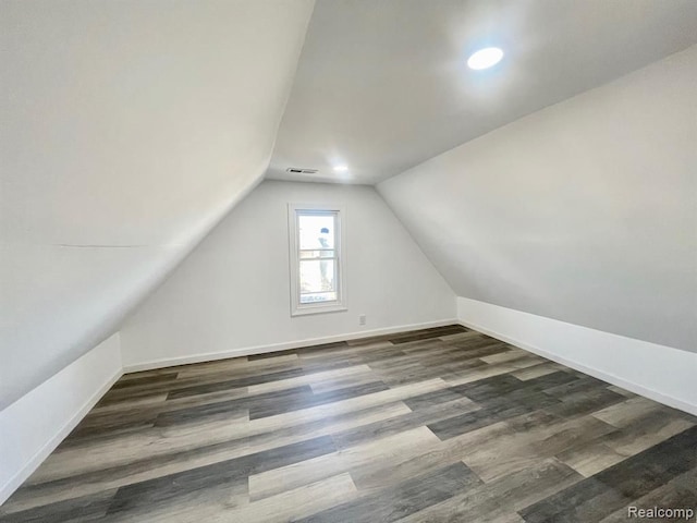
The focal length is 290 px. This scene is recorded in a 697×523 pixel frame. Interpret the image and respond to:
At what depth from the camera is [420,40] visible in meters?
1.18

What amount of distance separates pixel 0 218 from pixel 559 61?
196 centimetres

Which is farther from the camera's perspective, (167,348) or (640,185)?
(167,348)

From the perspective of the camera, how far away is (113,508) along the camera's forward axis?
1.58m

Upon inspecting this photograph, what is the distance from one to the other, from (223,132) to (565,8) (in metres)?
1.36

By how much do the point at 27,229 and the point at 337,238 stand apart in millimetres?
3423

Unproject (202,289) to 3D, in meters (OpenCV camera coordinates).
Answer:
(-1.72, 0.33, 3.39)

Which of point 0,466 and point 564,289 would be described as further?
point 564,289

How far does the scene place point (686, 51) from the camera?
3.92ft

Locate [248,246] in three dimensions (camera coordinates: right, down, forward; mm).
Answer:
(-1227, -181, 3557)

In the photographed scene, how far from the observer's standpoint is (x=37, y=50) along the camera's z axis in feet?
1.18

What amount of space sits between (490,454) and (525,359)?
1.85 metres

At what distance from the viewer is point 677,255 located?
1765 mm

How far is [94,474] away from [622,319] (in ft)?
13.6

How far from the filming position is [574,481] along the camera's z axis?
5.57ft

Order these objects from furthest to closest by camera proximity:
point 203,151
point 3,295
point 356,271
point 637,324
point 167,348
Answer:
point 356,271 > point 167,348 > point 637,324 > point 203,151 > point 3,295

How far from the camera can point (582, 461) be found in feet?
6.05

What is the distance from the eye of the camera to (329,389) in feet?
9.09

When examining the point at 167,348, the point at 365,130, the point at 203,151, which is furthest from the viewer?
the point at 167,348

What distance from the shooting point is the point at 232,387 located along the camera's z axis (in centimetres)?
285

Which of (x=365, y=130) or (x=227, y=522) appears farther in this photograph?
(x=365, y=130)

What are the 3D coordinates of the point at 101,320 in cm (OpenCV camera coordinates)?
(-161, 39, 189)

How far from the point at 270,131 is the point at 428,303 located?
3.57 meters
